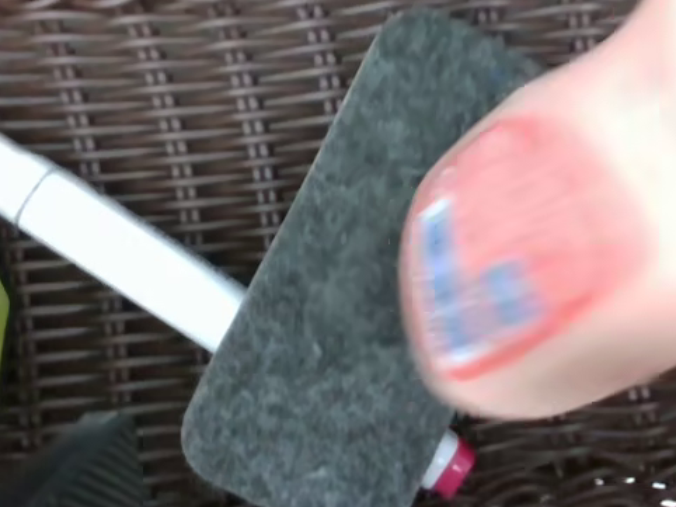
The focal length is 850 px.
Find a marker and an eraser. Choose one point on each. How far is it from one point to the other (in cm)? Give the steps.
Marker: pixel (111, 238), depth ≈ 19.1 cm
Eraser: pixel (349, 292), depth ≈ 17.9 cm
Gap across the image ≈ 5.5 cm
Depth gap = 19.1 − 17.9 = 1.2 cm
Total distance = √(gap across the image² + depth gap²) = √(5.5² + 1.2²) = 5.6 cm
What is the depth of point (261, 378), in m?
0.177
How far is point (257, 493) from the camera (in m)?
0.176
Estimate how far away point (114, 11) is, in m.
0.204
